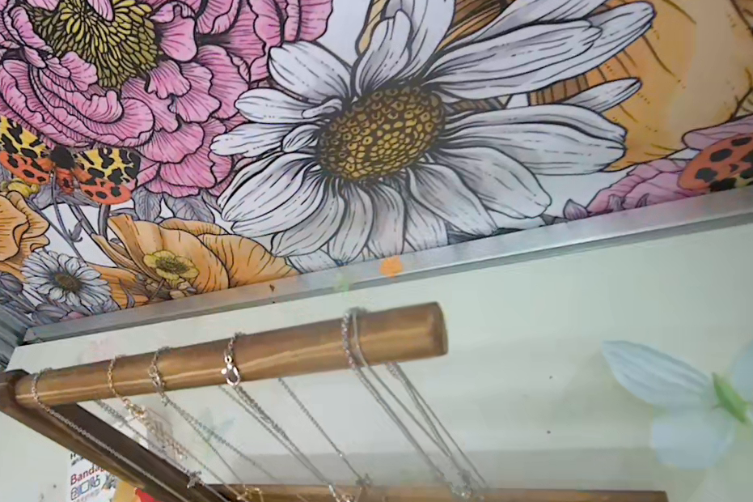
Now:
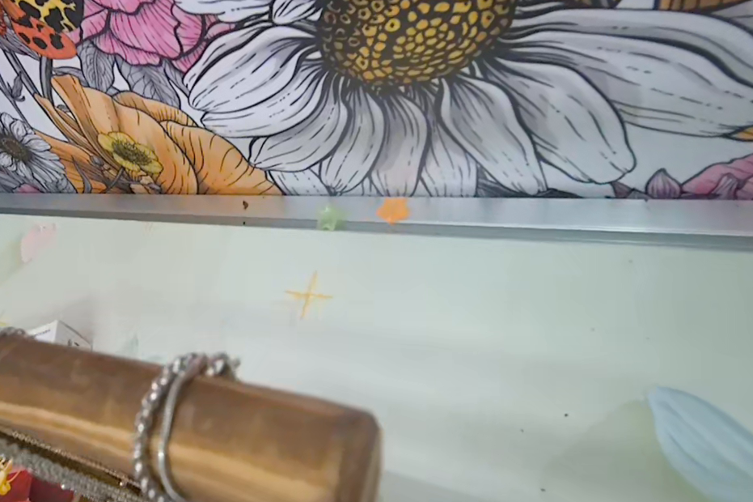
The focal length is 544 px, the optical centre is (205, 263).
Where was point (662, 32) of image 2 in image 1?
[538, 117]
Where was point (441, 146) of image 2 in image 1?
[415, 213]
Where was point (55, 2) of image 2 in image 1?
[117, 164]
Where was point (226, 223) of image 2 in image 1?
[258, 304]
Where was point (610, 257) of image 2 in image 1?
[552, 264]
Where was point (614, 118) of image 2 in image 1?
[527, 173]
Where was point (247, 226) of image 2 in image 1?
[277, 302]
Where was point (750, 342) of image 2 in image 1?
[654, 299]
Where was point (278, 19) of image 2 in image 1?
[287, 149]
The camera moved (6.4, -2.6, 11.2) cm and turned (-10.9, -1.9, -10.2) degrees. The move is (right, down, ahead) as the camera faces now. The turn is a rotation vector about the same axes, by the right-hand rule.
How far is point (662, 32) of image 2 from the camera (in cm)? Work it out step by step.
Same point in image 1: (538, 117)
Lens distortion: small, but non-square pixels can throw off triangulation
Depth: about 24.1 cm
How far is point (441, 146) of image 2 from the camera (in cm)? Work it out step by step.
Same point in image 1: (415, 213)
Lens distortion: small, but non-square pixels can throw off triangulation
Depth: about 35.0 cm
